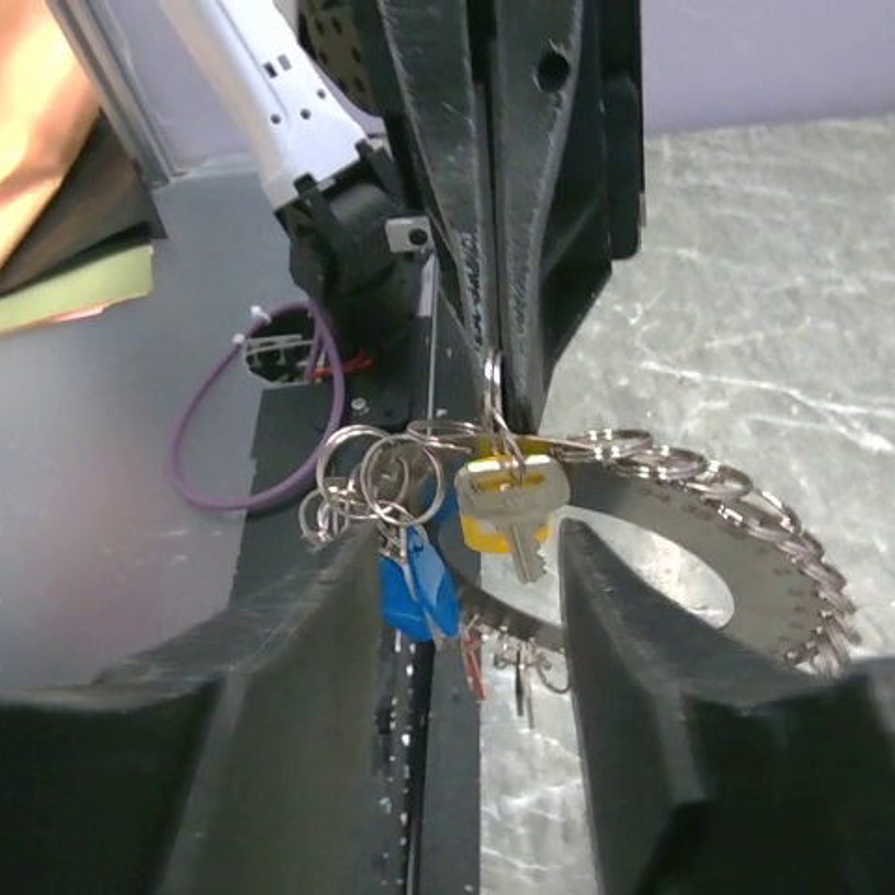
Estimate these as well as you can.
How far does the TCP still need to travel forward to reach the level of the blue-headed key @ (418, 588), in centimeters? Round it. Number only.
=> 1
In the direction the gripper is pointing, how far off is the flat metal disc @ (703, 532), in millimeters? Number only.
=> 16
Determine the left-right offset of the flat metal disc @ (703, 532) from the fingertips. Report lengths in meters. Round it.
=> 0.06 right
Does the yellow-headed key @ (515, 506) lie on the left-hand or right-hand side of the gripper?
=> right
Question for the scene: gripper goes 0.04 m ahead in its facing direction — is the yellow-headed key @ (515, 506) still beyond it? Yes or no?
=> No
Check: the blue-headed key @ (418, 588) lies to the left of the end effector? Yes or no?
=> Yes
